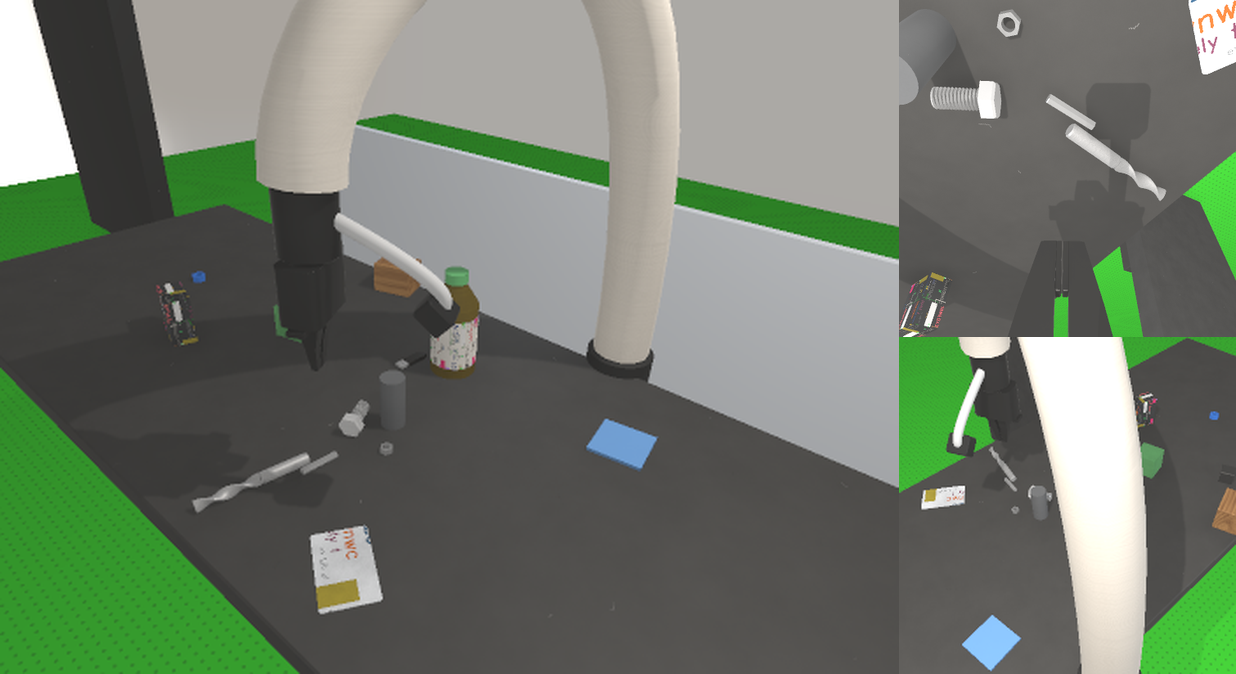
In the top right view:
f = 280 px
**What is the range offset of pixel x=1200, y=218 behind the cylinder at x=904, y=57?
1: 0.767 m
2: 0.410 m
3: 2.678 m
4: 1.433 m**
4

**depth from camera for pixel x=943, y=3
1: 0.486 m
2: 0.343 m
3: 0.242 m
4: 0.170 m**
4

**Estimate how far from the lens the nut at x=1003, y=27 is.
1: 0.081 m
2: 0.175 m
3: 0.376 m**
2

**Between the box at x=923, y=307 and the cylinder at x=904, y=57, what's the distance?
1: 0.593 m
2: 0.348 m
3: 0.120 m
4: 0.205 m**
2

**In the actual world, the bolt at x=969, y=99 is how far from the nut at x=1003, y=27?
1: 0.052 m
2: 0.029 m**
1

**Checking: how far is the box at x=923, y=307 from my camera right now?
1: 0.362 m
2: 1.207 m
3: 0.661 m
4: 0.198 m**
1

**Give me the range from the camera to the bolt at x=969, y=99.
1: 0.129 m
2: 0.291 m
3: 0.194 m
4: 0.086 m**
3

